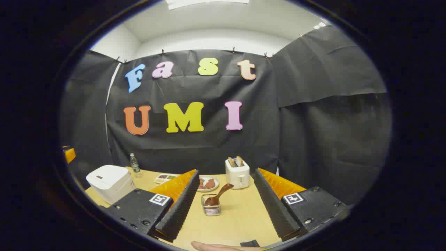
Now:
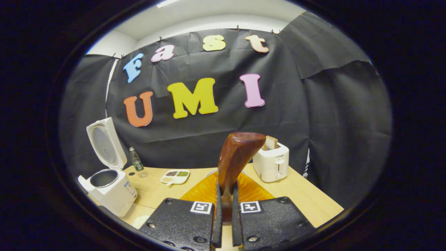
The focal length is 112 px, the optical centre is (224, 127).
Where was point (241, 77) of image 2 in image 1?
[226, 103]
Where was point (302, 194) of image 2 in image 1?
[257, 200]
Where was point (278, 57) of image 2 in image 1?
[262, 85]
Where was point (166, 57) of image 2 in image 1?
[165, 75]
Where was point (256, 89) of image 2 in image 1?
[236, 115]
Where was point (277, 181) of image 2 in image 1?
[240, 189]
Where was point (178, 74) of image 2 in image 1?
[174, 94]
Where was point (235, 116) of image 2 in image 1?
[216, 136]
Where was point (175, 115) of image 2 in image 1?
[167, 130]
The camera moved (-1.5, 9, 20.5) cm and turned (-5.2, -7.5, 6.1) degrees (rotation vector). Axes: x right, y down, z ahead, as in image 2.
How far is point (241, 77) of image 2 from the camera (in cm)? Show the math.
Same point in image 1: (226, 103)
Lens distortion: too large to triangulate
Estimated depth ≈ 78.7 cm
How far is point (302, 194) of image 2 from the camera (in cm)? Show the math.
Same point in image 1: (257, 200)
Lens distortion: too large to triangulate
Estimated depth ≈ 27.3 cm
